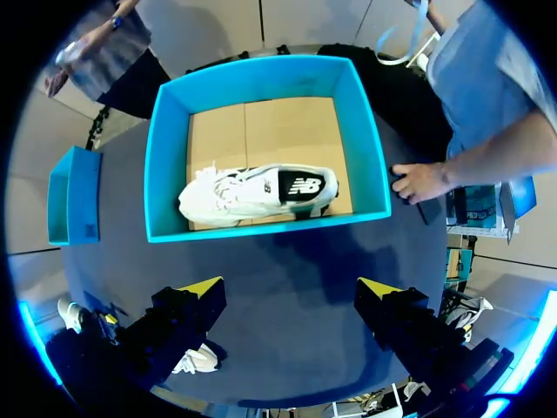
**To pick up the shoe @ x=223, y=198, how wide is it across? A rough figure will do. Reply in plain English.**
Roughly 0.08 m.

